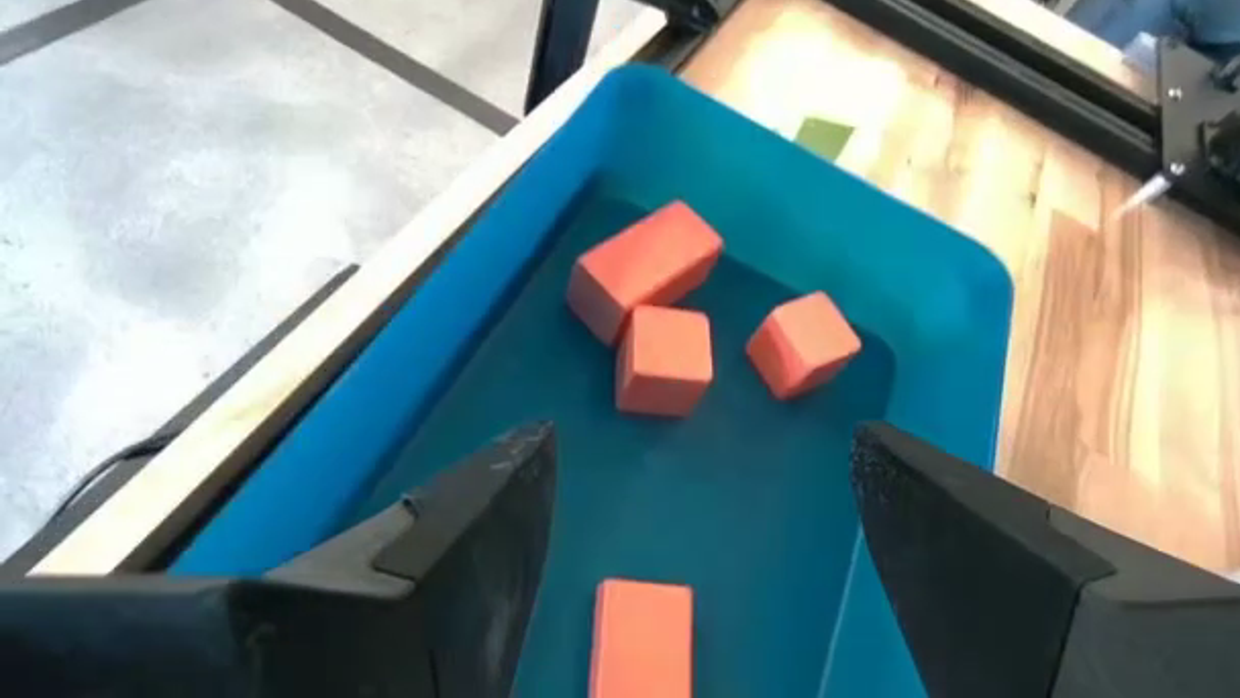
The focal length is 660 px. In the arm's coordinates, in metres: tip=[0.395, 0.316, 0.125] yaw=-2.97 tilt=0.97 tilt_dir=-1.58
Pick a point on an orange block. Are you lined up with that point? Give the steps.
Orange block: pixel (641, 270)
Going straight down, the gripper lands at: (600, 606)
Gap right in the image ≈ 0.008 m
Gap up in the image ≈ 0.120 m
Image right, in the arm's axes = (cos(yaw), sin(yaw)) = (cos(-2.97), sin(-2.97)) = (-0.985, -0.171)
Image up, in the arm's axes = (-sin(yaw), cos(yaw)) = (0.171, -0.985)
Move = gap right × image right + gap up × image up = 0.008 × (-0.985, -0.171) + 0.120 × (0.171, -0.985) = (0.013, -0.120) m
Goal = tip + move = (0.395, 0.316) + (0.013, -0.120) = (0.408, 0.196) m
Distance to move = √(0.013² + (-0.120)²) = 0.121 m
Lined up (within 0.02 m)? 0.121 ≥ 0.02, so no
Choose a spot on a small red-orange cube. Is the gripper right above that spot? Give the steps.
Small red-orange cube: pixel (663, 360)
Going straight down, the gripper lands at: (600, 606)
Gap right in the image ≈ 0.016 m
Gap up in the image ≈ 0.082 m
Image right, in the arm's axes = (cos(yaw), sin(yaw)) = (cos(-2.97), sin(-2.97)) = (-0.985, -0.171)
Image up, in the arm's axes = (-sin(yaw), cos(yaw)) = (0.171, -0.985)
Move = gap right × image right + gap up × image up = 0.016 × (-0.985, -0.171) + 0.082 × (0.171, -0.985) = (-0.002, -0.084) m
Goal = tip + move = (0.395, 0.316) + (-0.002, -0.084) = (0.393, 0.232) m
Distance to move = √((-0.002)² + (-0.084)²) = 0.084 m
Lined up (within 0.02 m)? 0.084 ≥ 0.02, so no
